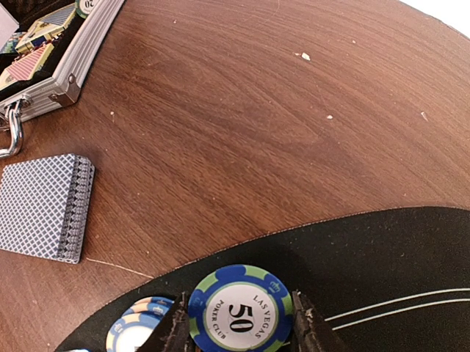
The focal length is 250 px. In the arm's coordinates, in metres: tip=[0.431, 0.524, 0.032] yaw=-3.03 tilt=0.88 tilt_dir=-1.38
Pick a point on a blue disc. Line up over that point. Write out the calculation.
Blue disc: at (240, 306)
Going straight down, the gripper lands at: (242, 307)
Offset right in the image ≈ 0.000 m
Offset up in the image ≈ 0.001 m
Image right, in the arm's axes = (cos(yaw), sin(yaw)) = (cos(-3.03), sin(-3.03)) = (-0.994, -0.111)
Image up, in the arm's axes = (-sin(yaw), cos(yaw)) = (0.111, -0.994)
Move = offset right × image right + offset up × image up = 0.000 × (-0.994, -0.111) + 0.001 × (0.111, -0.994) = (0.000, -0.001) m
Goal = tip + move = (0.431, 0.524) + (0.000, -0.001) = (0.431, 0.523) m
Length of the move = √(0.000² + (-0.001)²) = 0.001 m
Lined up to begin with (within 0.02 m)? 0.001 < 0.02, so yes
